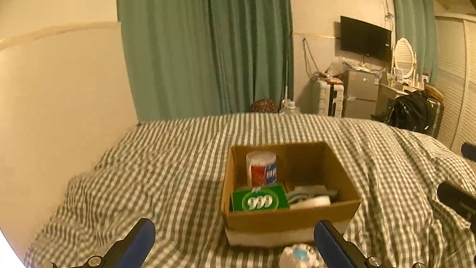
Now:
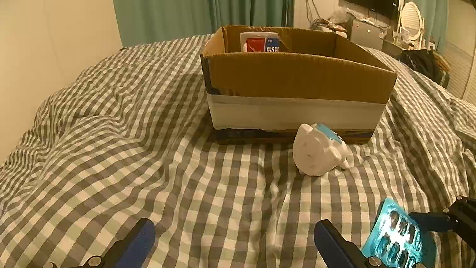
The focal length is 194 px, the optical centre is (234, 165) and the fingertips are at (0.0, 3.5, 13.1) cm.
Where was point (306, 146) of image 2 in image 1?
[286, 262]
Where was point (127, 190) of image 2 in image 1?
out of view
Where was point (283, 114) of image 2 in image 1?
[275, 238]
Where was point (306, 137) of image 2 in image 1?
[287, 258]
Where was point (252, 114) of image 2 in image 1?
[254, 239]
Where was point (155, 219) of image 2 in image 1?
out of view
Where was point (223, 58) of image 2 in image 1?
[234, 217]
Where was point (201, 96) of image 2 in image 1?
[217, 207]
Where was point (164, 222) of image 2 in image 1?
out of view
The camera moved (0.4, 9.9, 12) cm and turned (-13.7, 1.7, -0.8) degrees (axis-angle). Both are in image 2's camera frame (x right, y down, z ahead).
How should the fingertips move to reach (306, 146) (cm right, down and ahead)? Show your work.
Match in image 1: (286, 262)
Lens distortion: too large to triangulate
Depth: about 16.9 cm
Right of the camera: about 6.6 cm
Down from the camera: about -1.7 cm
From the fingertips = (right, down, depth) - fingertips = (6.6, -1.7, 16.9) - (0.0, 3.5, 13.1) = (6.6, -5.2, 3.8) cm
Is that point where the fingertips would close? no
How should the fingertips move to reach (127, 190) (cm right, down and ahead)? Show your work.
Match in image 1: out of view, so can't triangulate
Depth: about 15.2 cm
Right of the camera: about -9.5 cm
Down from the camera: about 2.2 cm
From the fingertips = (right, down, depth) - fingertips = (-9.5, 2.2, 15.2) - (0.0, 3.5, 13.1) = (-9.5, -1.3, 2.1) cm
Is that point where the fingertips would close? no
